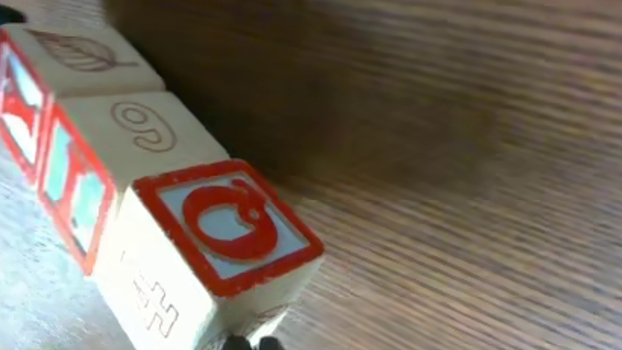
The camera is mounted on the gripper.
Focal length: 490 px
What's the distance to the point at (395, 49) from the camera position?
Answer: Close to 3.9 inches.
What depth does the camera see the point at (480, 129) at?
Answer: About 3.8 inches from the camera.
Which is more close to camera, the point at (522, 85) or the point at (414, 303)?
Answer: It's the point at (522, 85).
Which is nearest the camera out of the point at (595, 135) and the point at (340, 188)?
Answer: The point at (595, 135).
